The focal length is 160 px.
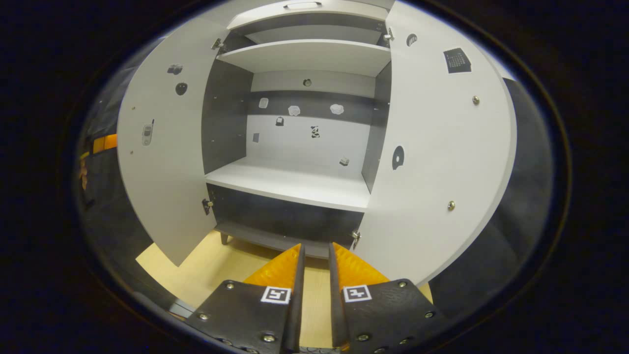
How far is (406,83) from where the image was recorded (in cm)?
17.0

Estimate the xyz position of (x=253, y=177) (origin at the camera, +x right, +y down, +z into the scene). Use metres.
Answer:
(-0.174, -0.010, 0.422)

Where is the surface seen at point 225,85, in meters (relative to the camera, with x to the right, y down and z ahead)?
(-0.274, -0.334, 0.339)

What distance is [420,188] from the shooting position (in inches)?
5.64

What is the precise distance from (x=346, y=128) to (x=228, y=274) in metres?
0.68

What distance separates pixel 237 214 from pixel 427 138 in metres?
0.56

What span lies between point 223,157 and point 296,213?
330 millimetres

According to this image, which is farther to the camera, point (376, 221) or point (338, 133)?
point (338, 133)

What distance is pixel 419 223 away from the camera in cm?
13.0

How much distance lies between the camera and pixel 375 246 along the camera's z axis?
0.23 m

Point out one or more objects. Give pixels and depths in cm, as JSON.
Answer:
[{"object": "shoe cabinet", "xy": [295, 181], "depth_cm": 44.1}]

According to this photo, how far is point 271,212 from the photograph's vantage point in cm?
52.7

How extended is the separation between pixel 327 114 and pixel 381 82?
0.709 feet

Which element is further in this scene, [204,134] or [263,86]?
[263,86]

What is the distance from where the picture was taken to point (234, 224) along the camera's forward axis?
17.63 inches

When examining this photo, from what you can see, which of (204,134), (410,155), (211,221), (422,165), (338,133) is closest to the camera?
(422,165)

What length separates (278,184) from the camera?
413 mm

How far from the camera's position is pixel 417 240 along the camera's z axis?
0.12m
